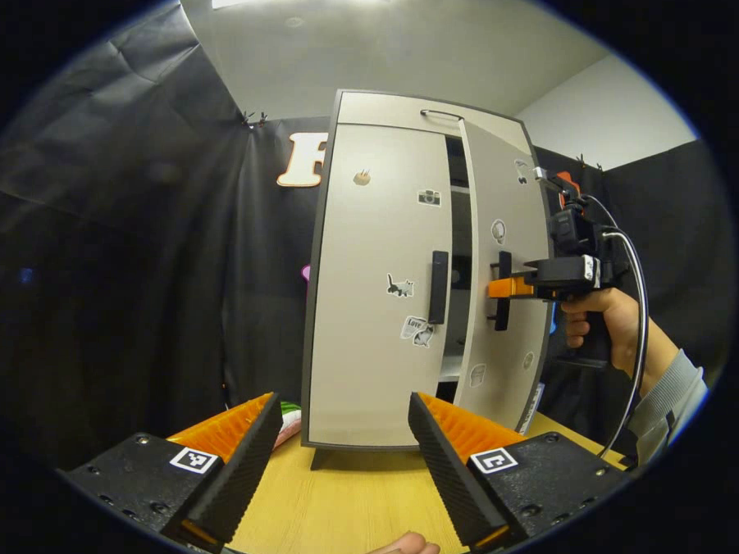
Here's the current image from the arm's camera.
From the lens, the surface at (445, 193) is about 49.7 centimetres away.
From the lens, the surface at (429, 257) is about 48.3 centimetres away.
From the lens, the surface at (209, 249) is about 76.7 centimetres away.
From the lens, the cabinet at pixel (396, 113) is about 51.4 centimetres away.
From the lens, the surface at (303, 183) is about 88.6 centimetres away.
